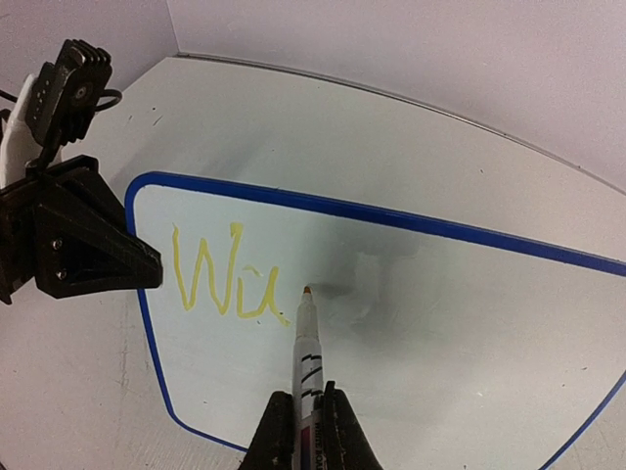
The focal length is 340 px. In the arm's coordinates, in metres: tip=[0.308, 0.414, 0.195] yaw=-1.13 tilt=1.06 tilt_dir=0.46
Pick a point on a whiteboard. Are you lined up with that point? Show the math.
Whiteboard: pixel (479, 345)
Going straight down, the gripper lands at: (316, 425)
Gap right in the picture: about 0.081 m
Gap up in the picture: about 0.026 m
Picture right, in the arm's axes = (cos(yaw), sin(yaw)) = (cos(-1.13), sin(-1.13)) = (0.427, -0.904)
Picture up, in the arm's axes = (-sin(yaw), cos(yaw)) = (0.904, 0.427)
Move = gap right * picture right + gap up * picture up = 0.081 * (0.427, -0.904) + 0.026 * (0.904, 0.427) = (0.058, -0.062) m
New position = tip + move = (0.308, 0.414) + (0.058, -0.062) = (0.366, 0.352) m
Distance to move = sqrt(0.058^2 + (-0.062)^2) = 0.085 m
Lined up (within 0.02 m)? 0.085 >= 0.02, so no
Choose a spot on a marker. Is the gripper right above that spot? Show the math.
Marker: pixel (314, 384)
Going straight down, the gripper lands at: (316, 425)
Gap right in the picture: about 0.001 m
Gap up in the picture: about 0.006 m
Picture right, in the arm's axes = (cos(yaw), sin(yaw)) = (cos(-1.13), sin(-1.13)) = (0.427, -0.904)
Picture up, in the arm's axes = (-sin(yaw), cos(yaw)) = (0.904, 0.427)
Move = gap right * picture right + gap up * picture up = 0.001 * (0.427, -0.904) + 0.006 * (0.904, 0.427) = (0.006, 0.002) m
New position = tip + move = (0.308, 0.414) + (0.006, 0.002) = (0.314, 0.416) m
Distance to move = sqrt(0.006^2 + 0.002^2) = 0.006 m
Lined up (within 0.02 m)? 0.006 < 0.02, so yes
